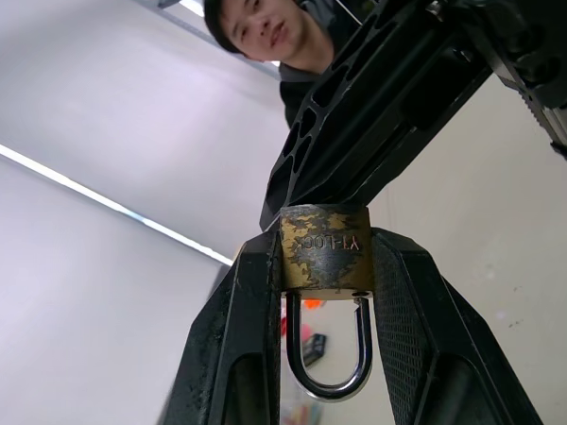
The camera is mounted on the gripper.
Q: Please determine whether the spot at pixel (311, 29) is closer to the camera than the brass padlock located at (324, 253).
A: Nope
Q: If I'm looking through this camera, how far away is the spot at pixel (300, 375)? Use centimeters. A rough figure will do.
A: Approximately 10cm
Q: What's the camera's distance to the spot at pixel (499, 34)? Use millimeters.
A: Approximately 72mm
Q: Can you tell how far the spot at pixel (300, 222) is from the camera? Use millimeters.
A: Approximately 97mm
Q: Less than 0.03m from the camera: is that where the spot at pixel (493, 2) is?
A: Nope
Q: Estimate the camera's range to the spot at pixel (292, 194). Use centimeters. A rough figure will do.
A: Approximately 10cm
